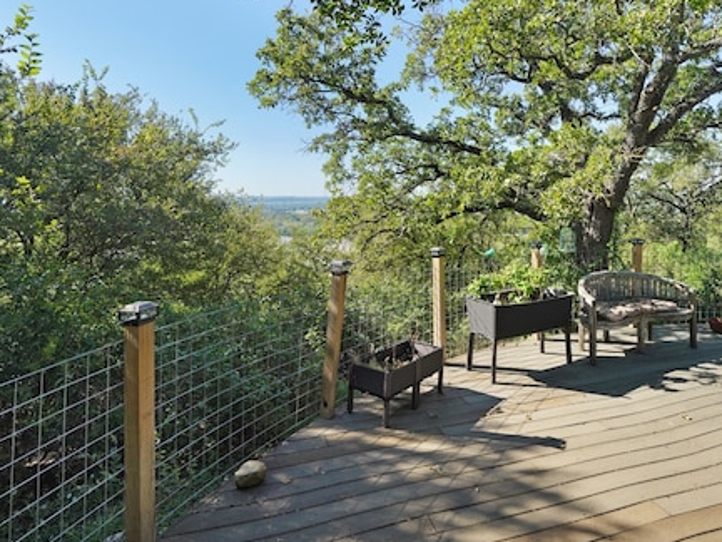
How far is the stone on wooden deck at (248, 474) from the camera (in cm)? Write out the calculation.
Opposite edges: (233, 474), (266, 474)
Physical span ≈ 17.1 cm
Apparent span = 266 - 233 = 33 px
Focal length ≈ 490 px
Distance = focal length * physical span / apparent span = 490 * 17.1 / 33 = 253.9 cm
